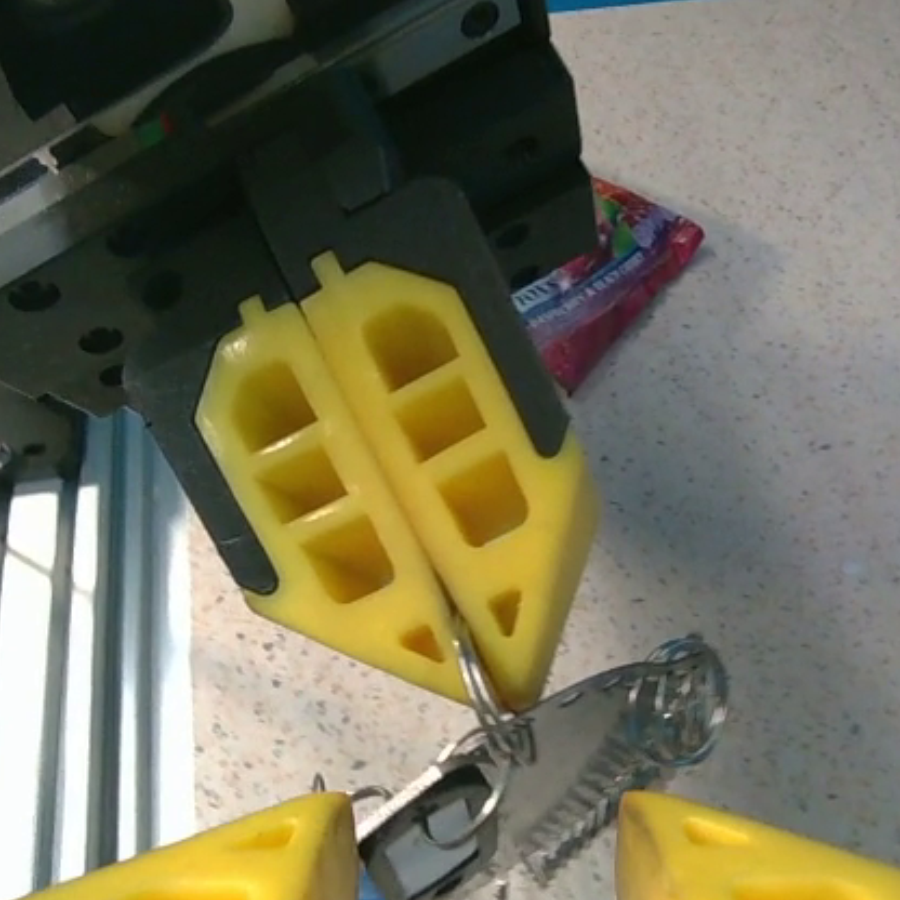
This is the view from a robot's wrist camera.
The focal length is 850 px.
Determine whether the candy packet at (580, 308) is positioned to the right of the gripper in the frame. yes
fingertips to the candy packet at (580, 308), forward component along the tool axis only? 34 centimetres
